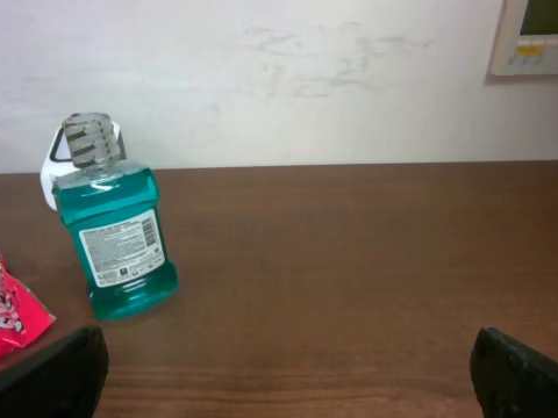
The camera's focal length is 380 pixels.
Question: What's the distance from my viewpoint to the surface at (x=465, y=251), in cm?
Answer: It's 41.5 centimeters away.

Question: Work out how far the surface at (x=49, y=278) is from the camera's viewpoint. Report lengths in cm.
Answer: Approximately 39.3 centimeters.

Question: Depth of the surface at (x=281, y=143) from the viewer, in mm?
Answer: Roughly 620 millimeters from the viewpoint.

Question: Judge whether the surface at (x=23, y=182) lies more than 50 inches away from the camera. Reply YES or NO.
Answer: NO

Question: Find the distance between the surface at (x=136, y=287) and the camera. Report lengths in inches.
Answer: It's roughly 13.0 inches from the lens.

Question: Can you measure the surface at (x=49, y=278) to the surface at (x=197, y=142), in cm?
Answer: Estimated: 30.7 centimeters.

